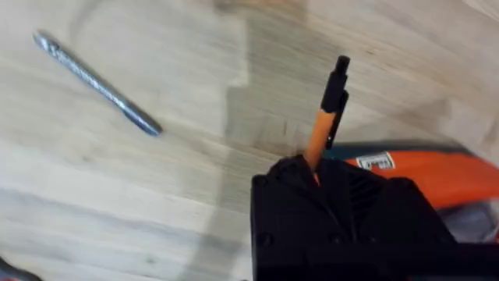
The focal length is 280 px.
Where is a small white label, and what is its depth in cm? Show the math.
Location: (380, 159)
Endpoints: (358, 163), (392, 159)
Size in pixels = √((392 - 358)² + (163 - 159)²) = 34 px
Physical size ≈ 3.8 cm
Depth = focal length · physical size / size in pixels = 280 · 3.8 / 34 = 31.3 cm
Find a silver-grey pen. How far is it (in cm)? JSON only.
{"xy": [139, 117], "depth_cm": 30.2}
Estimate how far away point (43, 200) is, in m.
0.335
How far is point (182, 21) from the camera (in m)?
0.279
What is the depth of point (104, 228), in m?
0.358
